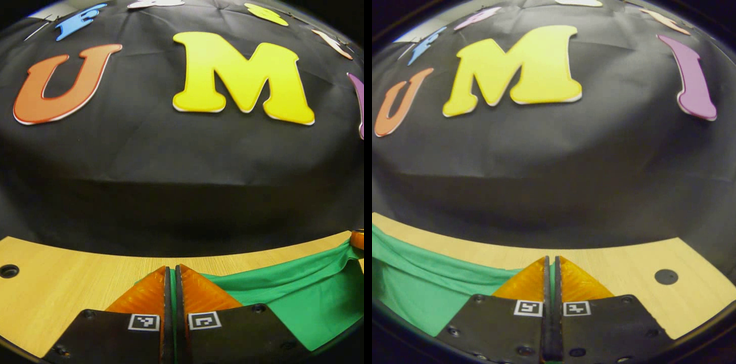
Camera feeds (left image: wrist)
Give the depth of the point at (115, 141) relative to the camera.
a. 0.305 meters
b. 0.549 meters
a

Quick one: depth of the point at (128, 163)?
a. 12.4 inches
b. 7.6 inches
a

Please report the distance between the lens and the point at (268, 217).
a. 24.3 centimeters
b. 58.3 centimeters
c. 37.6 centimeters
c

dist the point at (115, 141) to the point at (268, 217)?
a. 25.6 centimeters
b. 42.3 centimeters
b

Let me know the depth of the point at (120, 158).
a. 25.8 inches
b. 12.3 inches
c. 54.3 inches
b

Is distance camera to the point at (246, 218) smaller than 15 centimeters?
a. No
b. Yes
a

